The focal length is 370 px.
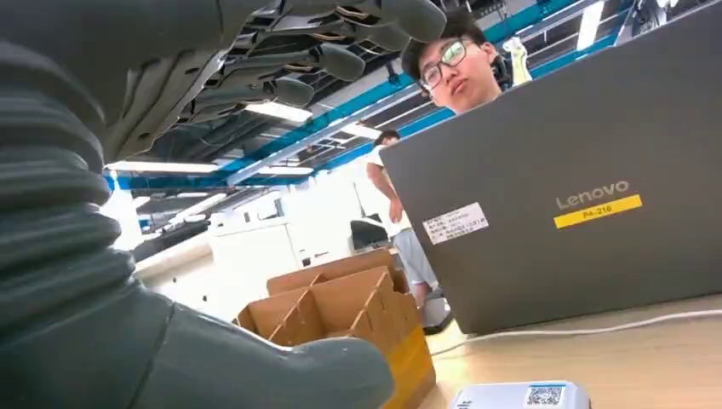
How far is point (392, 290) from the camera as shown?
1.039 ft
